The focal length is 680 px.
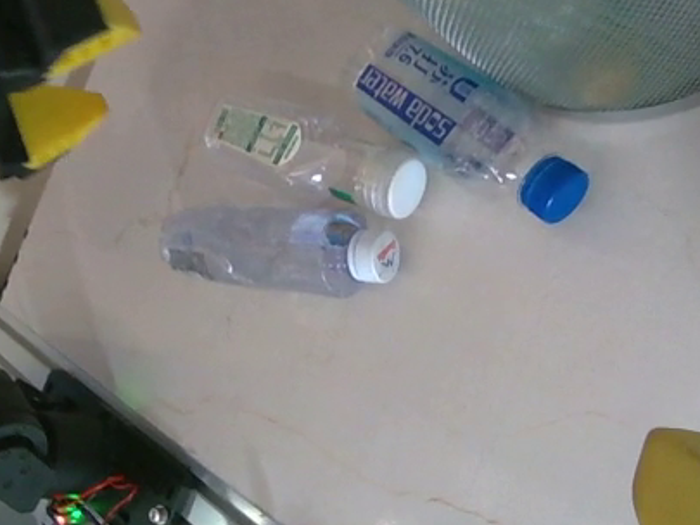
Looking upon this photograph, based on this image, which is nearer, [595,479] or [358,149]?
[595,479]

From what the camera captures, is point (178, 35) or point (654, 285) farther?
point (178, 35)

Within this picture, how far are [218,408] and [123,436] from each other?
0.297 feet

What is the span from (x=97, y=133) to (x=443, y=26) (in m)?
0.452

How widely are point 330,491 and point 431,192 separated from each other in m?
0.194

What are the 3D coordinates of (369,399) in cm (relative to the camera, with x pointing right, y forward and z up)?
(1.1, 42.5, -8.3)

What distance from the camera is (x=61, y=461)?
47.2cm

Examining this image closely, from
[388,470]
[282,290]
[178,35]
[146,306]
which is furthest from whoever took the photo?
[178,35]

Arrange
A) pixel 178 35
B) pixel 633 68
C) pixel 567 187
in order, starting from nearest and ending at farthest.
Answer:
pixel 633 68, pixel 567 187, pixel 178 35

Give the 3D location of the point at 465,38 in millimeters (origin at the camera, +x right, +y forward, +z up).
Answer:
(54, 317, 105)

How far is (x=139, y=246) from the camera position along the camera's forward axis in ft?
1.897

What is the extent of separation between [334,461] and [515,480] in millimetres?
114

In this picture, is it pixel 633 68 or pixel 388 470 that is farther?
pixel 388 470

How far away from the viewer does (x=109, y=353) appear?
57.0 cm

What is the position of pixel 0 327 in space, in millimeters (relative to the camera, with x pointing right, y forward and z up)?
(-357, 671, -67)

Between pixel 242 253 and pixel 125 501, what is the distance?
0.700 ft

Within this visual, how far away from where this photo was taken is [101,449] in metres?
0.505

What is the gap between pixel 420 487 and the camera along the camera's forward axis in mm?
395

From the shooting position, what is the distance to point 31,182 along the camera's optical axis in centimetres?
72.8

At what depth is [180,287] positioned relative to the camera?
538 mm

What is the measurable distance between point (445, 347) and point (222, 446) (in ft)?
0.598

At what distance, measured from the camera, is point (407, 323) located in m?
0.421

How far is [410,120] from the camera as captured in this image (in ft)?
1.262
